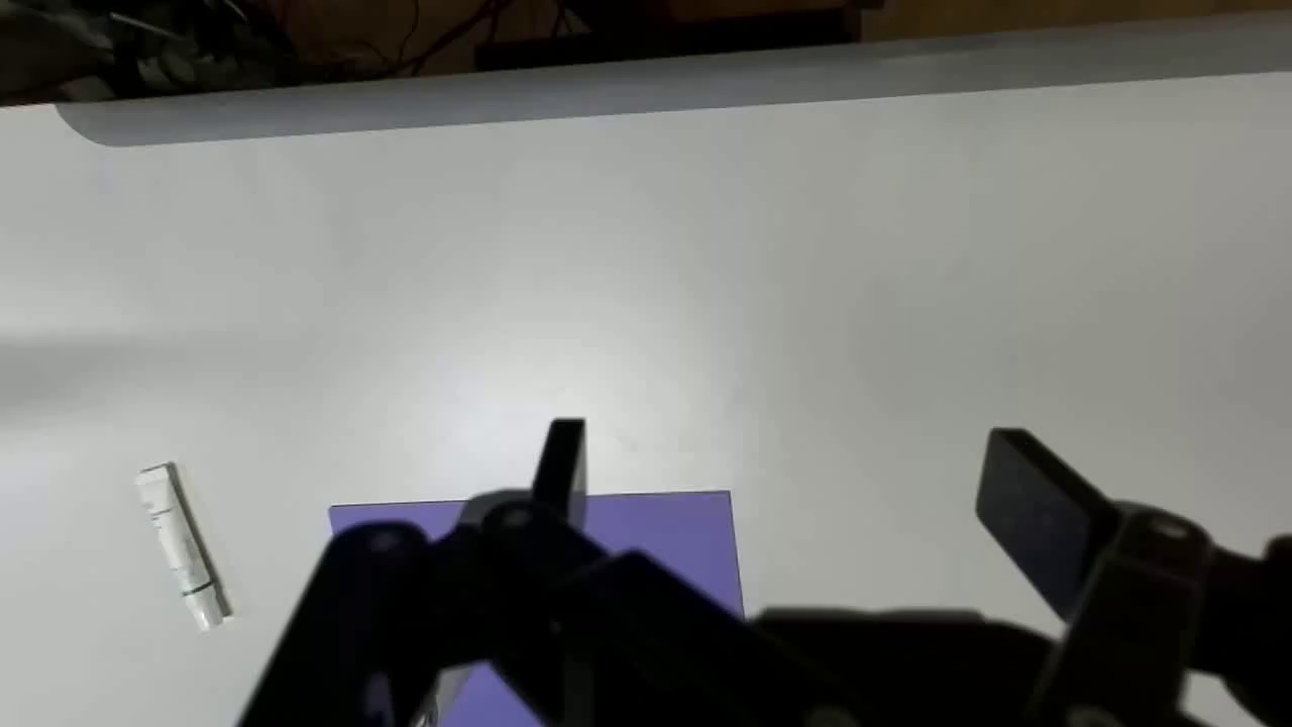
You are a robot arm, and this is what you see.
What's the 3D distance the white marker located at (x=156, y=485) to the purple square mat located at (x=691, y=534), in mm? 447 millimetres
